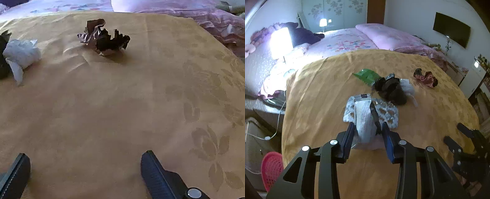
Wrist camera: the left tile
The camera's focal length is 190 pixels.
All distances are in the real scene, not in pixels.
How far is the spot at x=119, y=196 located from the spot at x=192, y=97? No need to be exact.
0.12 meters
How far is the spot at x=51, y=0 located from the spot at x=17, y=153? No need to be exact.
1.38 meters
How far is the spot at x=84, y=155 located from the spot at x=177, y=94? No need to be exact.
0.11 meters
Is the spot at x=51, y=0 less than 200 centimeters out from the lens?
yes
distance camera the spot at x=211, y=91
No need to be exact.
0.19 meters
